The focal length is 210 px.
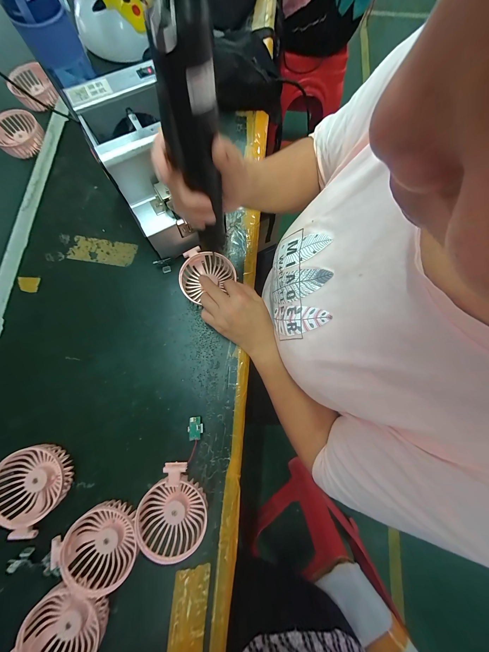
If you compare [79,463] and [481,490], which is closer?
[481,490]

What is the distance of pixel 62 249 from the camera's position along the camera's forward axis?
1.210ft

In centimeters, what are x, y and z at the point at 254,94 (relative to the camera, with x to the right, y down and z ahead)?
(2.0, -45.4, 42.0)

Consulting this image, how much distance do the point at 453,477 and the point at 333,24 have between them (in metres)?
1.310

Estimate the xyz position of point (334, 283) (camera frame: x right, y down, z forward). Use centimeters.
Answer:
(10.0, -4.8, 23.9)

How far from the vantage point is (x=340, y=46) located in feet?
2.637

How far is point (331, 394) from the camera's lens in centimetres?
23.8

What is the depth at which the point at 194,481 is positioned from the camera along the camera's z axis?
30.6 cm

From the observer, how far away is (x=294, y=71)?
2.695 ft

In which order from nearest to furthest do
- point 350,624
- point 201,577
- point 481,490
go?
point 481,490 → point 201,577 → point 350,624

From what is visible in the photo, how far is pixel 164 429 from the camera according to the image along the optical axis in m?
0.323

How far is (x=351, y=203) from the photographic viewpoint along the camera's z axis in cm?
22.3

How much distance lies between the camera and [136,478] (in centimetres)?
31.0

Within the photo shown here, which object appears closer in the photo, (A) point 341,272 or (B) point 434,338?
(B) point 434,338

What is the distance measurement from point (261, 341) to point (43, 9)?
0.517 meters

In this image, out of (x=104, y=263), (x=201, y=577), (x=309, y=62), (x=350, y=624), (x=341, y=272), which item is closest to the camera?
(x=341, y=272)

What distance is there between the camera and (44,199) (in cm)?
38.6

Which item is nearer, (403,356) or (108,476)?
(403,356)

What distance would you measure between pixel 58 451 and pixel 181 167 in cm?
39.1

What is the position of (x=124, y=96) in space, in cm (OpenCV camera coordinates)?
(-14.8, -28.2, 26.4)

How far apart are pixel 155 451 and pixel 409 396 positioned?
0.326 meters

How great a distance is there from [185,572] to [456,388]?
0.388 metres

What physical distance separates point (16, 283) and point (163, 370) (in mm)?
287
